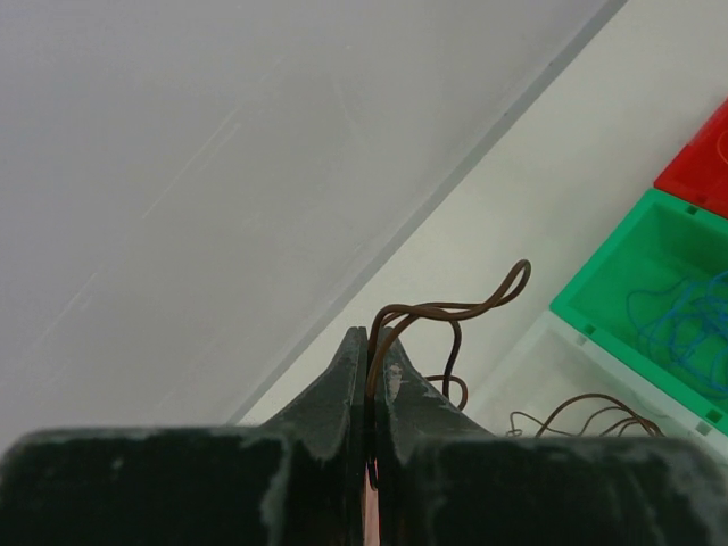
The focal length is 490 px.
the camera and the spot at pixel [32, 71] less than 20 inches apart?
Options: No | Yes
Yes
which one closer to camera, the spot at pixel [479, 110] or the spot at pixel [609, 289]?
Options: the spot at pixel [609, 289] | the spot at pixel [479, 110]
the spot at pixel [609, 289]
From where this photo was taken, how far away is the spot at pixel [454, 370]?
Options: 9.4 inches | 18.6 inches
18.6 inches
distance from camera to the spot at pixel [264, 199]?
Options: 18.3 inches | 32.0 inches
18.3 inches
